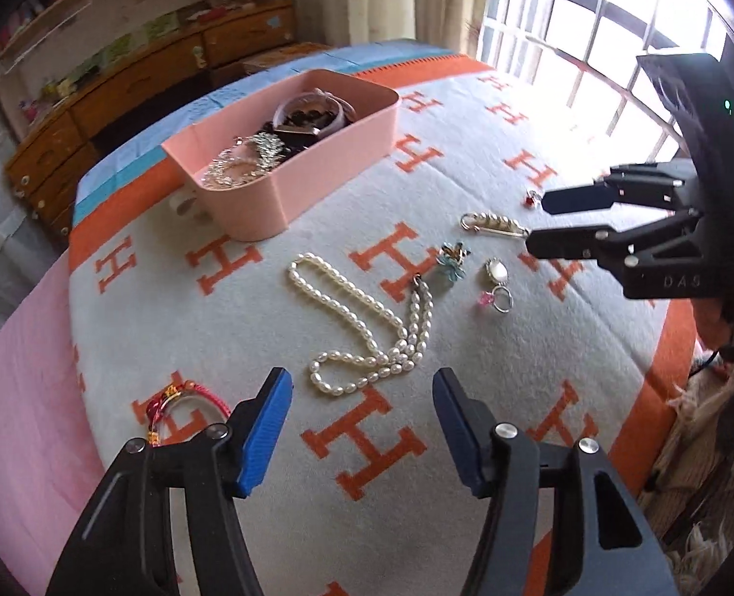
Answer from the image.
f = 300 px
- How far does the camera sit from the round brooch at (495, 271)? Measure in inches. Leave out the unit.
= 6.9
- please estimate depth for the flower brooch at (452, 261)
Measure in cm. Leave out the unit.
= 16.8
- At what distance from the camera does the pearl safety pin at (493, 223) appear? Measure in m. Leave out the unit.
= 0.196
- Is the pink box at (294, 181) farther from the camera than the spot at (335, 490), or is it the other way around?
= pink box at (294, 181)
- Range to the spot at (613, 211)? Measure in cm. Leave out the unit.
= 21.6
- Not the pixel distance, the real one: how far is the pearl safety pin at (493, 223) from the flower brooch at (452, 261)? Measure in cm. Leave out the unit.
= 6.0
